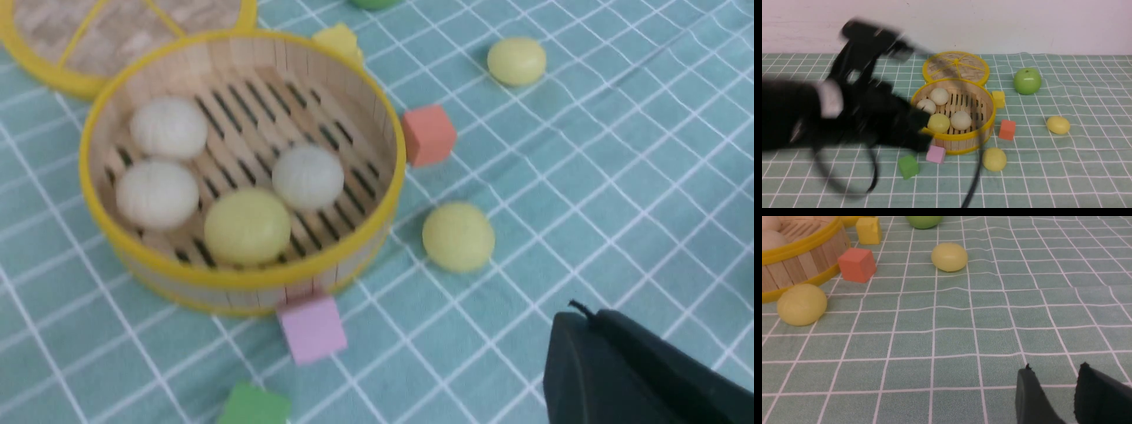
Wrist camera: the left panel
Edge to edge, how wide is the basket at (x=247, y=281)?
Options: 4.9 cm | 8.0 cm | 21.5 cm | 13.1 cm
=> 21.5 cm
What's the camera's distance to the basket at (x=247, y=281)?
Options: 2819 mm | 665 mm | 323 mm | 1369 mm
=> 323 mm
